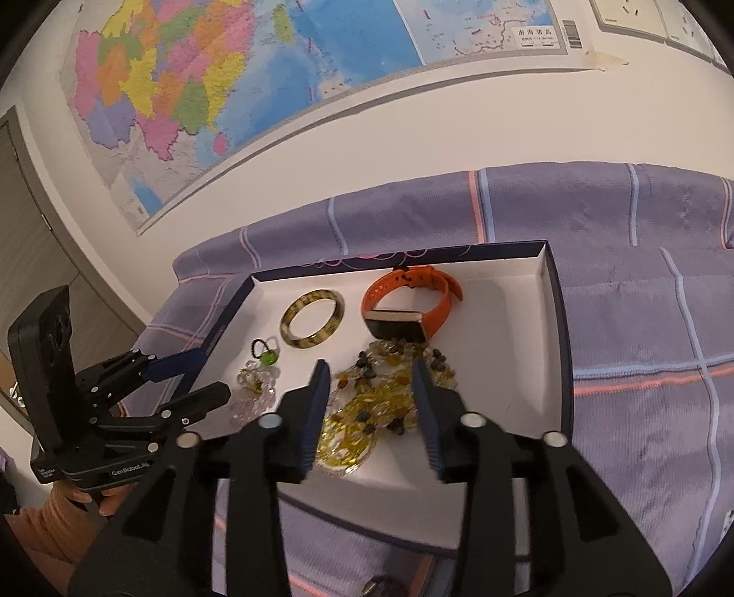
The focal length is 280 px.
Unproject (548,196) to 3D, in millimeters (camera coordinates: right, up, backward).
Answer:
(167, 93, -212)

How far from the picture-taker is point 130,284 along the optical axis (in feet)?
3.152

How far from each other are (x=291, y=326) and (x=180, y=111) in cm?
35.5

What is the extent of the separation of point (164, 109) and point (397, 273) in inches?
16.85

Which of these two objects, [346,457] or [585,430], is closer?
[585,430]

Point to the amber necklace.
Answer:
(367, 409)

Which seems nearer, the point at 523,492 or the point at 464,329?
the point at 523,492

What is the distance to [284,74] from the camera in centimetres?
21.7

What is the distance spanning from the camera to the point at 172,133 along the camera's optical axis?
0.999ft

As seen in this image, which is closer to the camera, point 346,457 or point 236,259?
point 346,457

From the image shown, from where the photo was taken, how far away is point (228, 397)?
166 millimetres

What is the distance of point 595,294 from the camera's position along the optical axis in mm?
150

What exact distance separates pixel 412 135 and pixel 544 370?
236 mm

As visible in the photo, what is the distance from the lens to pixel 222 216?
0.419 meters

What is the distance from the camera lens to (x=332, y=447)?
156 millimetres

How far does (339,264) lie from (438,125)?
0.164 m

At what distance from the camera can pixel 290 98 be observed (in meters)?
0.240

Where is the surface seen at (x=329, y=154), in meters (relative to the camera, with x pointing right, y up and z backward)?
(-0.046, 0.160, -0.286)
